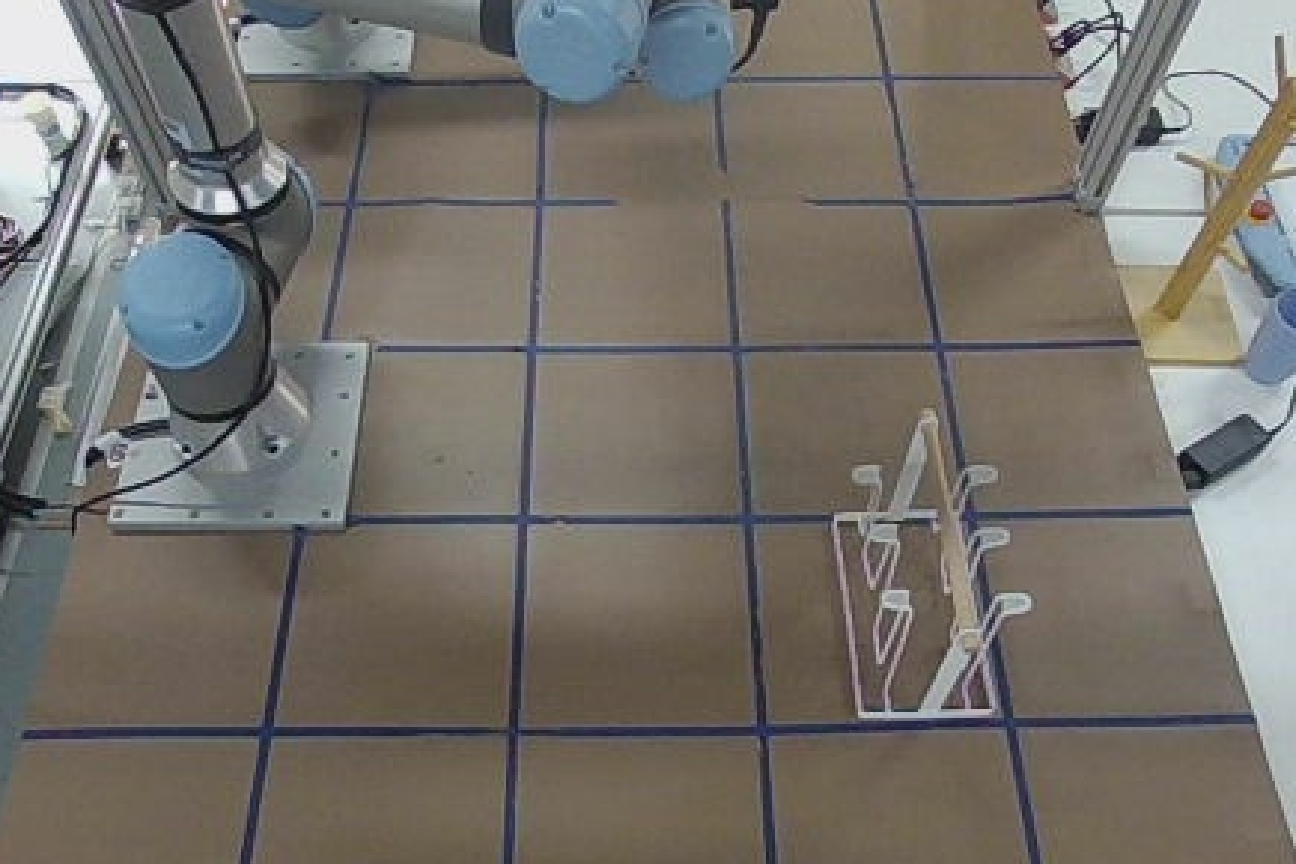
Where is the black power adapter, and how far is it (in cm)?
(1228, 445), 129.1 cm
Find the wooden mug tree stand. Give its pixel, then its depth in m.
(1187, 311), 1.400 m
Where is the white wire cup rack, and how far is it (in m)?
(922, 618), 1.112 m
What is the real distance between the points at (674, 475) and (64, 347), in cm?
171.3
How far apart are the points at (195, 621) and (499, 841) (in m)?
0.395
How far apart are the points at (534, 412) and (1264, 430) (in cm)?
86.7
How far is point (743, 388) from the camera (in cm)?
126.5
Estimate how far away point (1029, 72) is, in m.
1.544
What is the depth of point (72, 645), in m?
1.110
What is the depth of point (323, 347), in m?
1.283
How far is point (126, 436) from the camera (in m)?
1.216
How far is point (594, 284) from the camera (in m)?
1.345
